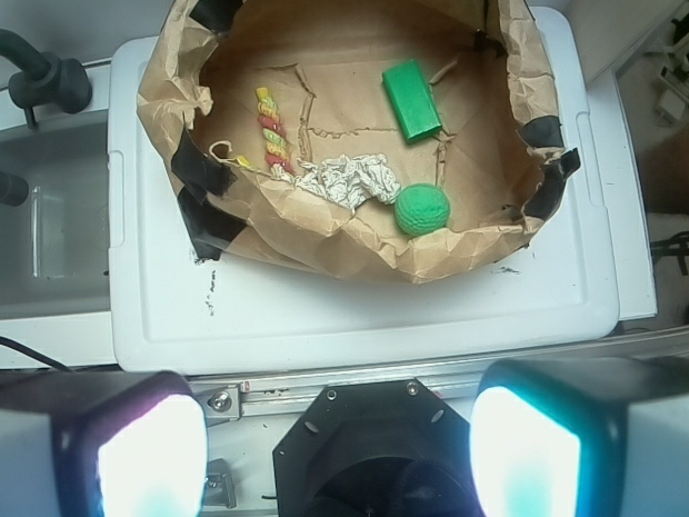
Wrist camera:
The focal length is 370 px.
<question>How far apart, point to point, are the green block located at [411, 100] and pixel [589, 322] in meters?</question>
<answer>0.229m</answer>
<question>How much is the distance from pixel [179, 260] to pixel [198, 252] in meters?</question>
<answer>0.017m</answer>
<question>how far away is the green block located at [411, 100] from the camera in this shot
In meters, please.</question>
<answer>0.298m</answer>
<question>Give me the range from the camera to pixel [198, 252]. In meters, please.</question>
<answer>0.288m</answer>
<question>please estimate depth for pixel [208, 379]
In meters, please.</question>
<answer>0.281m</answer>
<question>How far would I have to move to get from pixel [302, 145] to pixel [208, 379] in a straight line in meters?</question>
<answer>0.204m</answer>
